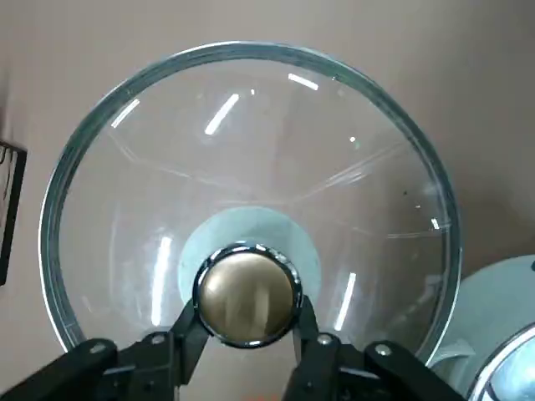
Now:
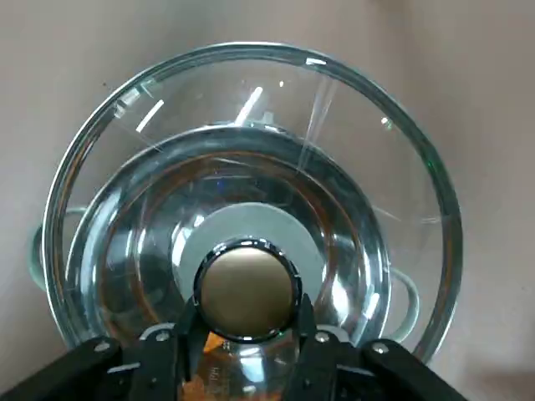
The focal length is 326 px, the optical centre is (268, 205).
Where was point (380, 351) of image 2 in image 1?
on the gripper
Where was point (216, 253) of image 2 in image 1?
moved
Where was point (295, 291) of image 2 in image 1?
moved
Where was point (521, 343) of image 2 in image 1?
out of view
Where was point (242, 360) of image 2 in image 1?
out of view
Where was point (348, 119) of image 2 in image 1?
out of view
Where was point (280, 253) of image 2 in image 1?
moved
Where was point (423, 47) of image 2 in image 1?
out of view
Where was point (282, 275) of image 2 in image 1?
moved
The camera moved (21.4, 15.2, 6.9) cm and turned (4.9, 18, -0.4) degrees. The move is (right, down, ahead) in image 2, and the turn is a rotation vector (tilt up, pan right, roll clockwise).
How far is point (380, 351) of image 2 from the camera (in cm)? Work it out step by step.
In image 1: it moves with the camera, so can't triangulate
Estimated depth ≈ 9.9 cm
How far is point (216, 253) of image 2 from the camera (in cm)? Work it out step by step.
In image 1: it moved, so can't triangulate
Estimated depth ≈ 13.2 cm
